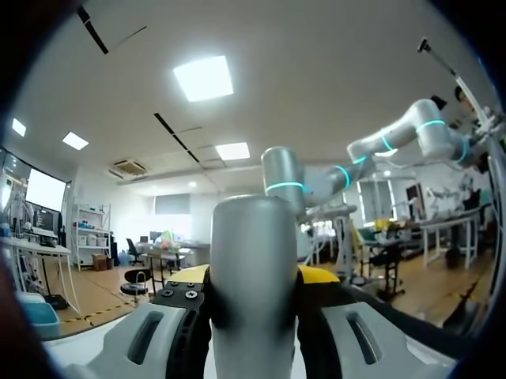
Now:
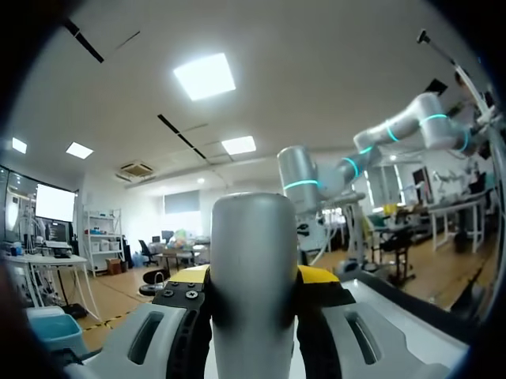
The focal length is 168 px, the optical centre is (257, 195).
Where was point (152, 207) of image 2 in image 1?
[142, 206]
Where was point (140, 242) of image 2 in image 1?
[127, 240]
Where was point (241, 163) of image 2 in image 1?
[234, 170]
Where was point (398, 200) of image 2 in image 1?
[390, 215]
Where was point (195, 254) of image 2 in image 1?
[180, 257]
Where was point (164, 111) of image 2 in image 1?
[160, 110]
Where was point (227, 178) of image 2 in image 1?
[219, 184]
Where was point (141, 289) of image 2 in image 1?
[122, 287]
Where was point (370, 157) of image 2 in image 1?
[363, 167]
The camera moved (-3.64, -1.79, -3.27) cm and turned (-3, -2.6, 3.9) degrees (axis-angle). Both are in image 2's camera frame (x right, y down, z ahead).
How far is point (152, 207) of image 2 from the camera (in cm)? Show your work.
Match in image 1: (142, 206)
Lens distortion: too large to triangulate
Depth ~ 524.5 cm
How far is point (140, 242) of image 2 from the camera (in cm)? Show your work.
Match in image 1: (127, 240)
Lens distortion: too large to triangulate
Depth ~ 409.8 cm
